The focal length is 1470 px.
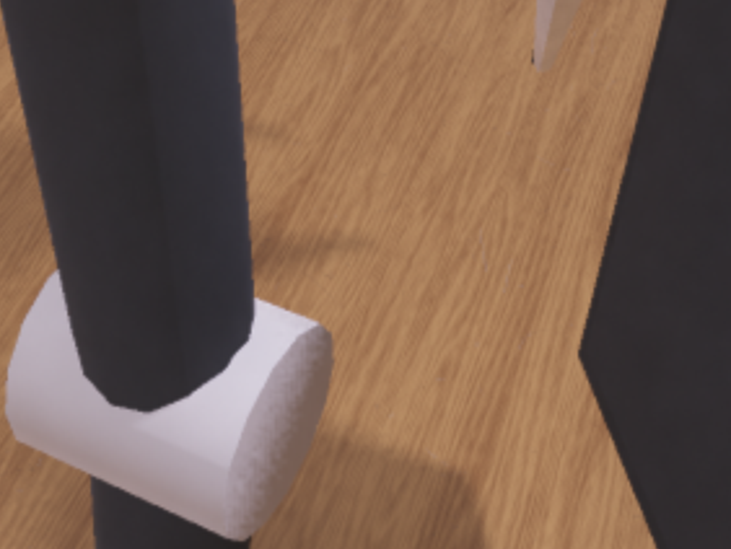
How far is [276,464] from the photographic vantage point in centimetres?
56.9

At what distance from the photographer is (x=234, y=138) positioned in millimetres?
460

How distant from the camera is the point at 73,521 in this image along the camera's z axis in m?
0.767

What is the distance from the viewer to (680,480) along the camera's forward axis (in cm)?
61.3

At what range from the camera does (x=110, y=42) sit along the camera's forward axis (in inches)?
15.78

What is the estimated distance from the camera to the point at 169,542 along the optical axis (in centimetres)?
58.4
